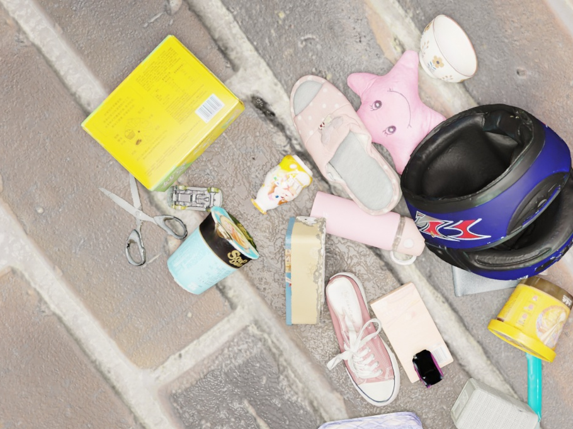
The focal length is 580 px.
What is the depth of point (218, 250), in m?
0.895
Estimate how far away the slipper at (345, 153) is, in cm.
94.1
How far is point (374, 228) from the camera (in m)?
0.949
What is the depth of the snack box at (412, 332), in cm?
100.5
